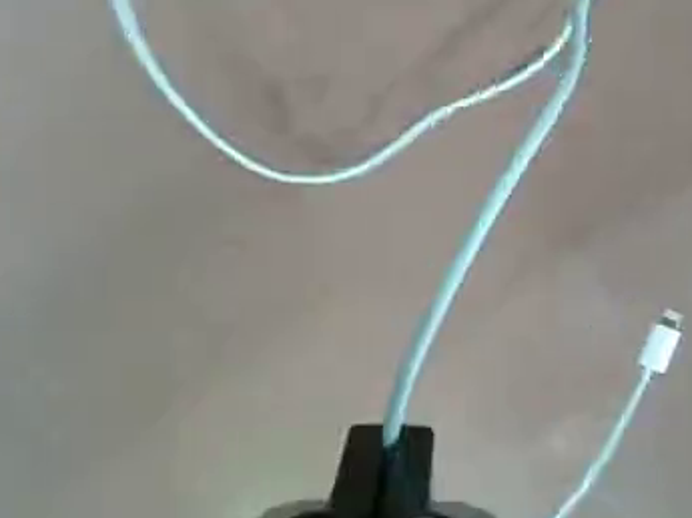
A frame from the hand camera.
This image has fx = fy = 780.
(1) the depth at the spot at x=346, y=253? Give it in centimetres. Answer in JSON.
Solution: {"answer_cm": 42.7}
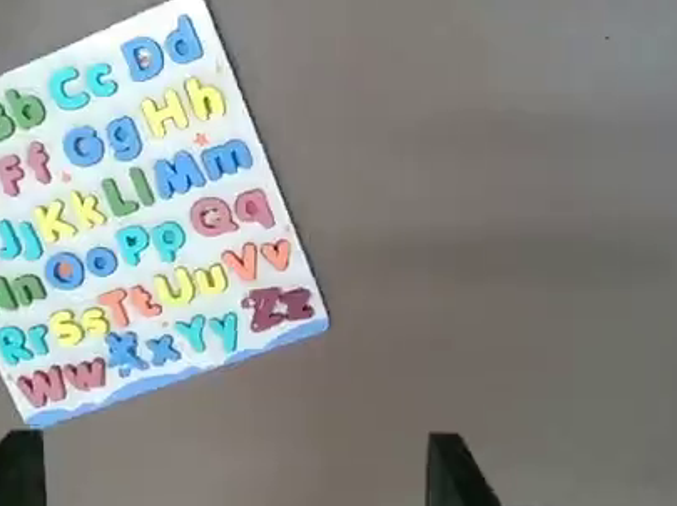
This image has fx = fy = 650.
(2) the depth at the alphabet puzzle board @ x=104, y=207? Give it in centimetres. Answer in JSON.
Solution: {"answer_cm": 53.5}
